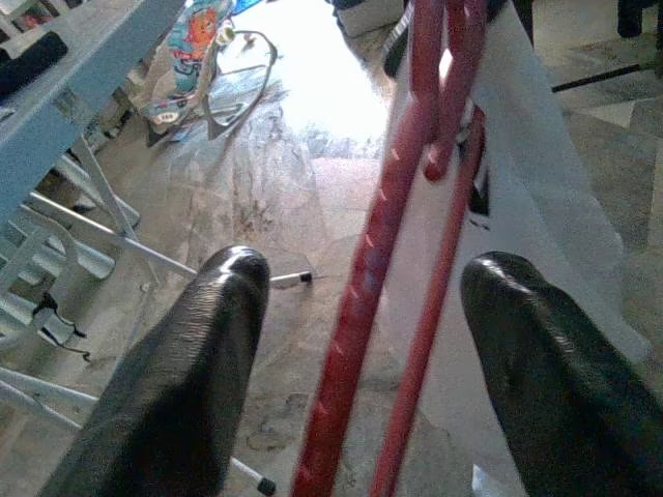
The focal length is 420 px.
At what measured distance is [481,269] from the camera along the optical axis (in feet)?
0.311

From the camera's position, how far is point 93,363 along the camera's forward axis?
1200mm

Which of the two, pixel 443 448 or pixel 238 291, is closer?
pixel 238 291

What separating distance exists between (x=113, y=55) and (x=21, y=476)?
1115mm

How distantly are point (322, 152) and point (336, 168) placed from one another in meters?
0.112

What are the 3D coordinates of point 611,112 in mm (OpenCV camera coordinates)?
(723, -347, 1100)

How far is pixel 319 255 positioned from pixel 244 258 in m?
1.044

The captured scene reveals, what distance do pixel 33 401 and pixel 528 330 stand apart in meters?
0.878

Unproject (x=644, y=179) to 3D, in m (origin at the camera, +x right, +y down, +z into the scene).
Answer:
(0.700, -0.147, 0.951)

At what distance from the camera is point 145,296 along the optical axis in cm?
128.5

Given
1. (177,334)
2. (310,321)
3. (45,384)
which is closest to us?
(177,334)

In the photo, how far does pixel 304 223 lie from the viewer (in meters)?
1.236

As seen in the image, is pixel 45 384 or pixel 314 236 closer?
pixel 45 384

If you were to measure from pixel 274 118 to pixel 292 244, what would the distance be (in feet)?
2.293

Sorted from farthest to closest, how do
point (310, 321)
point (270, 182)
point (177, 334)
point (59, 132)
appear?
point (270, 182) > point (310, 321) > point (59, 132) > point (177, 334)

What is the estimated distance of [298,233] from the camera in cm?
121.6

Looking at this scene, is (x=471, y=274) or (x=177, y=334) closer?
(x=177, y=334)

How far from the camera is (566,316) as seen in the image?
69 mm

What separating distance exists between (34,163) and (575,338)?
494 mm

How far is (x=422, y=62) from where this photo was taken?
114mm

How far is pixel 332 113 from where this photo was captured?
1.546m

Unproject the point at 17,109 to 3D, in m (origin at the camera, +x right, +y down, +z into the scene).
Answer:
(-0.343, -0.146, 0.451)

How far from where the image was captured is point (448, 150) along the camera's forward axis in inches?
5.05
